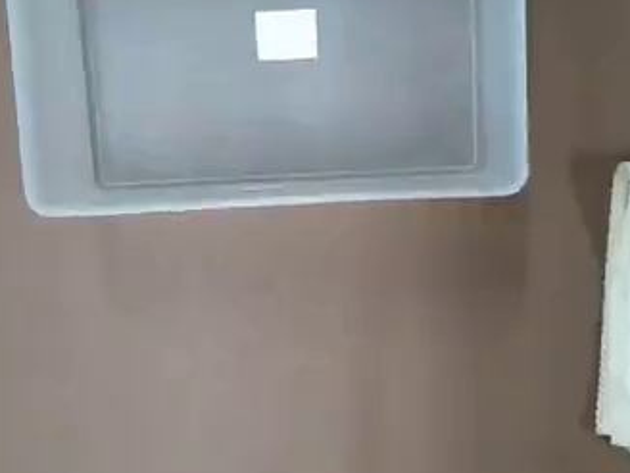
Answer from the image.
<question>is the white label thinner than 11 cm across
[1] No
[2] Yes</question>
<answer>[2]</answer>
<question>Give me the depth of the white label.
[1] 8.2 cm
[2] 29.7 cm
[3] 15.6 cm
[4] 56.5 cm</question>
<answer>[4]</answer>
